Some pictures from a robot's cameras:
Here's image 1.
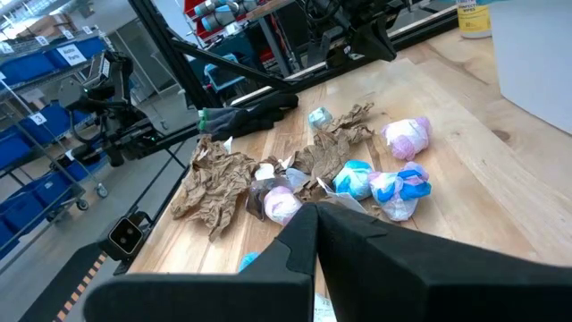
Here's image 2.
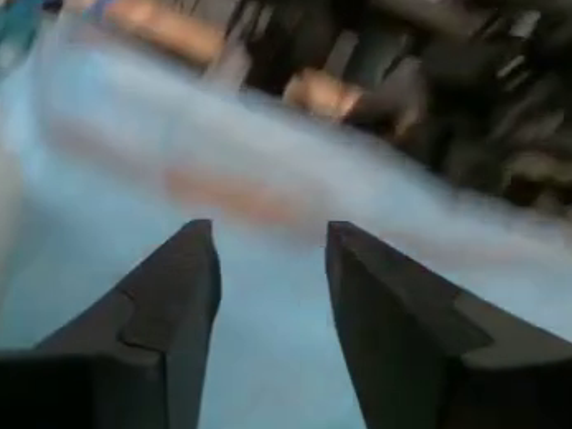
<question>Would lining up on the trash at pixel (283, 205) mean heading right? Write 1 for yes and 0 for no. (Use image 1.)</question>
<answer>0</answer>
